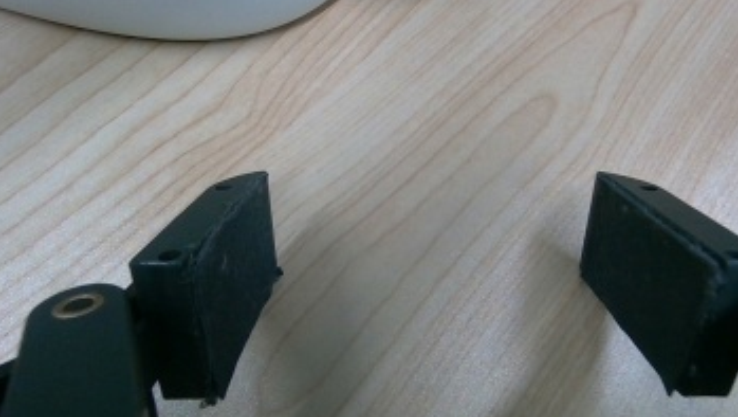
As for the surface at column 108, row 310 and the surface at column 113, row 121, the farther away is the surface at column 113, row 121.
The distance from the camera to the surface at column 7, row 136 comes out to 12.6 centimetres.
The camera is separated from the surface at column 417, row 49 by 13.3 centimetres.
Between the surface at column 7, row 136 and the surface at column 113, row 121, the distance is 2.7 centimetres.
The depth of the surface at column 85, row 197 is 11.6 centimetres.
